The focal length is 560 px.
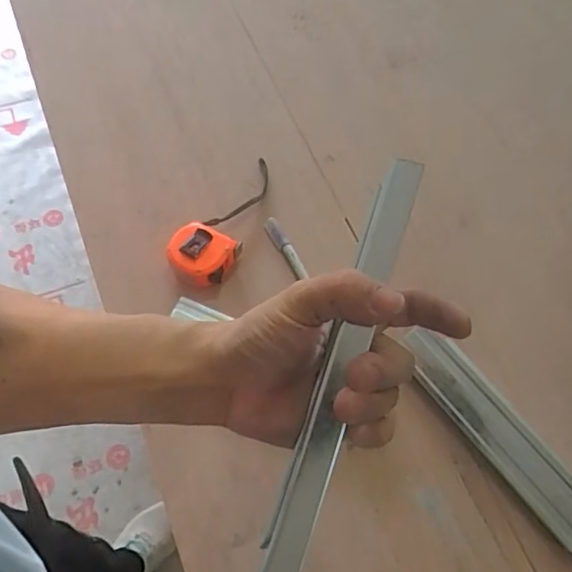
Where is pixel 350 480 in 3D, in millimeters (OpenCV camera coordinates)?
(61, 182, 527)

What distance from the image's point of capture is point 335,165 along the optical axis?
73.1 centimetres

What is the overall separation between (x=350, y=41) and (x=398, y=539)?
2.246ft

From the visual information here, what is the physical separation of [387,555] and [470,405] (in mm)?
162

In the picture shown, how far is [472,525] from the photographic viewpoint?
524 mm

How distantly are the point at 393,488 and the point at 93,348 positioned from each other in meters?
0.344

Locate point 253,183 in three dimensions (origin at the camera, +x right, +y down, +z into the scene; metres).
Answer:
(-0.040, -0.128, 0.698)

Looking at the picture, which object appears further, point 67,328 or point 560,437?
point 560,437

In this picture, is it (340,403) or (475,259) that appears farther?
(475,259)

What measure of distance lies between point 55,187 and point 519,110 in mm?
1253

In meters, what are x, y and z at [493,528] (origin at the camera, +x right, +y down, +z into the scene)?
(0.193, 0.227, 0.524)

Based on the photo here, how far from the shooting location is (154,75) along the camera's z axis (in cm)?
77.0

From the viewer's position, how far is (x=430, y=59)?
2.683ft

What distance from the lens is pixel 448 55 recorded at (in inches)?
32.48

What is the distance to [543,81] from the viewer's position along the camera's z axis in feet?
2.758

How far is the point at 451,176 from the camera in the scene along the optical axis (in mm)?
699

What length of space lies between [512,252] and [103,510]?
0.996 metres

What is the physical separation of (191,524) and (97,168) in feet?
1.400

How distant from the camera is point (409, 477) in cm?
53.7

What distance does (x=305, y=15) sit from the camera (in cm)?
85.4

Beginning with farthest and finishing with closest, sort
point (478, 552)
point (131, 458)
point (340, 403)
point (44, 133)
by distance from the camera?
point (44, 133) > point (131, 458) > point (478, 552) > point (340, 403)

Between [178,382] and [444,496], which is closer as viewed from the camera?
[178,382]

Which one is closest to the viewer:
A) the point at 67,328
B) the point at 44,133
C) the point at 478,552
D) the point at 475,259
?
the point at 67,328
